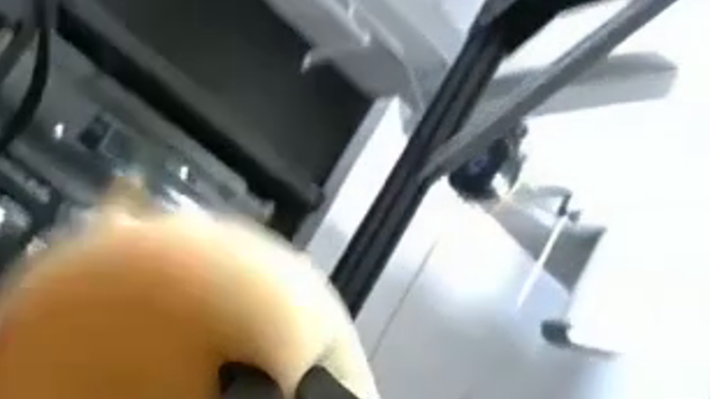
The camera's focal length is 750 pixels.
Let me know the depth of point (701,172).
The depth is 3.43 m.
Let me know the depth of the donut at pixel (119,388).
The depth is 0.11 m.
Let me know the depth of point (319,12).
The depth is 3.77 m.
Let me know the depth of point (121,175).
The depth is 3.50 m.
